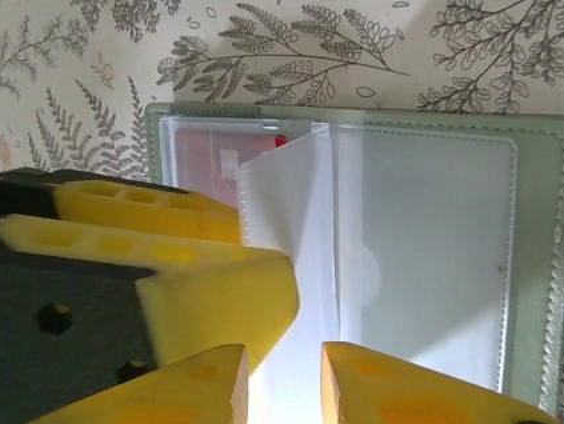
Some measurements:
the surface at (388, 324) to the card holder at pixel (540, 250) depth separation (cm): 3.4
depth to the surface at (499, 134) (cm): 13.3
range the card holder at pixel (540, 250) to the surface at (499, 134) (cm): 3.1
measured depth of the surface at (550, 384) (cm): 13.9
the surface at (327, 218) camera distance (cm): 16.9
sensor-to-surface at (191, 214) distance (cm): 13.8
